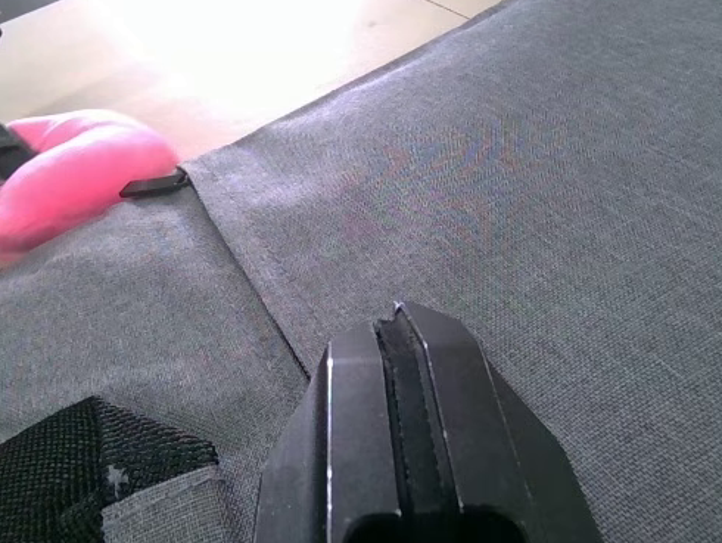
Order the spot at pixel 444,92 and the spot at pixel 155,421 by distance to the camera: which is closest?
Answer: The spot at pixel 155,421
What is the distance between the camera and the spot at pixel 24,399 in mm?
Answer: Approx. 139 mm
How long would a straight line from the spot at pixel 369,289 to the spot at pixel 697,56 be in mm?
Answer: Approx. 120 mm
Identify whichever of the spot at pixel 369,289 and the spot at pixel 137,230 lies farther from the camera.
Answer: The spot at pixel 137,230
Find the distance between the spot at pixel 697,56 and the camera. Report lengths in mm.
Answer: Approx. 167 mm
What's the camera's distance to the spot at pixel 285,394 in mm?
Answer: Approx. 116 mm
